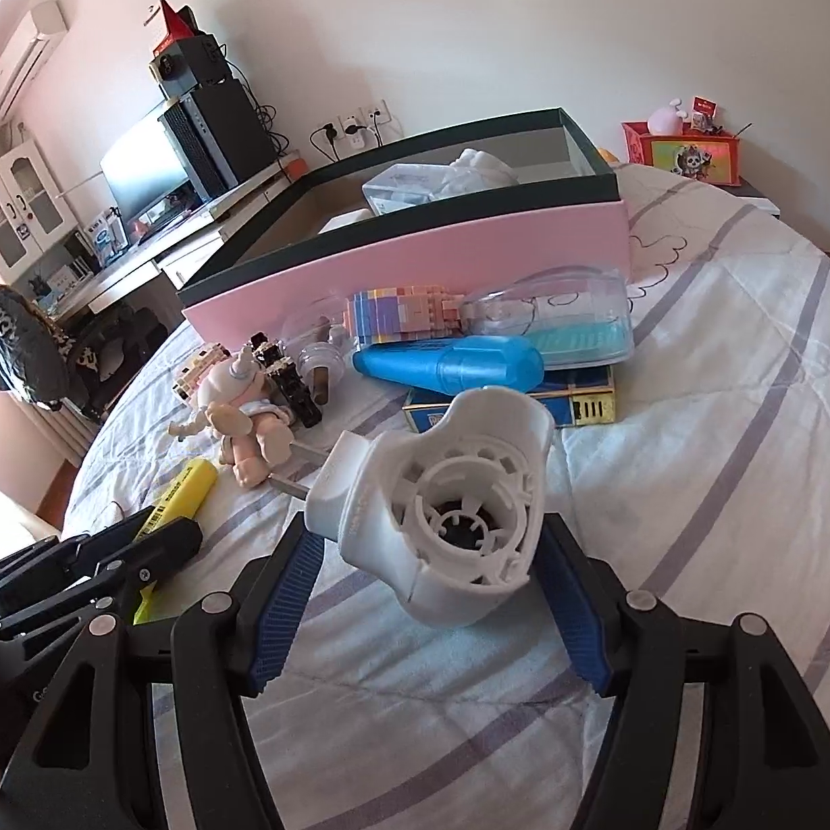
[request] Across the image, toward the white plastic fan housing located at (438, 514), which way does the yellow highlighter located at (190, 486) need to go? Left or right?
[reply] right
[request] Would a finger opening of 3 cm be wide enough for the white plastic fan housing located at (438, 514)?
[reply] no
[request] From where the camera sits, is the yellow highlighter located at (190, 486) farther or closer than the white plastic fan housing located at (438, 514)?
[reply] farther
